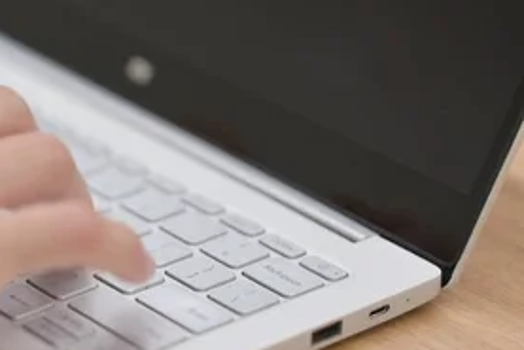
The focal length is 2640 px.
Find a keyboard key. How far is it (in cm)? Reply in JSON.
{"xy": [129, 320], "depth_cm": 84.9}
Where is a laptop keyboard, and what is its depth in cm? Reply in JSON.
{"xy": [137, 197], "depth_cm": 93.9}
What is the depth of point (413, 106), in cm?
91.5
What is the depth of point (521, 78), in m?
0.887
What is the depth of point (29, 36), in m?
1.062
